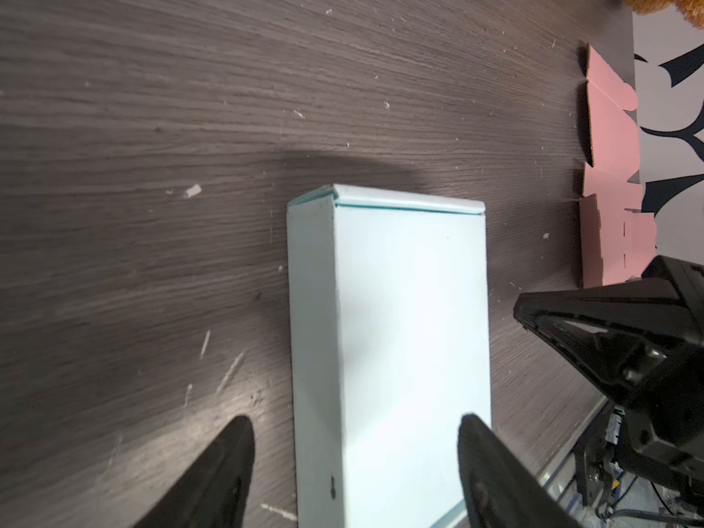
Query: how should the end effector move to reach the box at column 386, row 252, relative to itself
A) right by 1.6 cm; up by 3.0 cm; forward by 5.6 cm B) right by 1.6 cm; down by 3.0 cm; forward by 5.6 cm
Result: A)
